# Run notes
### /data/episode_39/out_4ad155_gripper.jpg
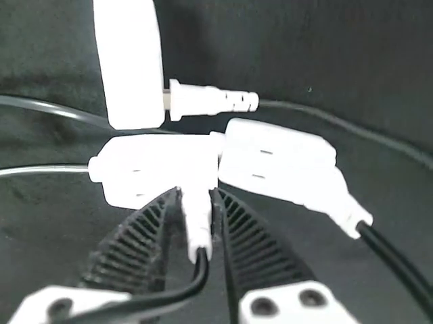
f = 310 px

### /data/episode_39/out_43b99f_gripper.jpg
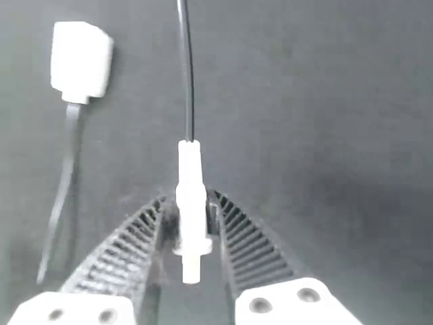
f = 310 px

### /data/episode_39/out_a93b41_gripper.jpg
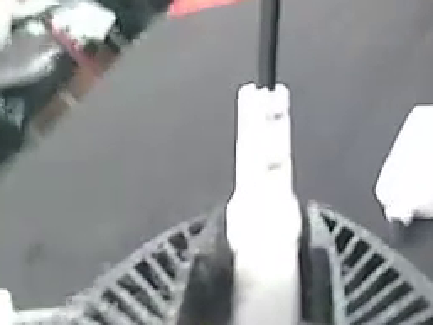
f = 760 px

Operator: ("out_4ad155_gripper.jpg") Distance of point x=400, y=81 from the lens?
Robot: 15.1 cm
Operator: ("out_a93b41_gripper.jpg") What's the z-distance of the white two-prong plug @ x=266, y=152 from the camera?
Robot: 12.4 cm
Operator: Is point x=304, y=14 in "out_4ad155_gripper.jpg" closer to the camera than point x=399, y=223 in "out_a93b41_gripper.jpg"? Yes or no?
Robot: yes
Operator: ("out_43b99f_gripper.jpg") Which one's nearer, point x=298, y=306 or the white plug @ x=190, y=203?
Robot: point x=298, y=306
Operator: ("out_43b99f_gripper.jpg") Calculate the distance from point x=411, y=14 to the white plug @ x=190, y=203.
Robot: 17.3 cm
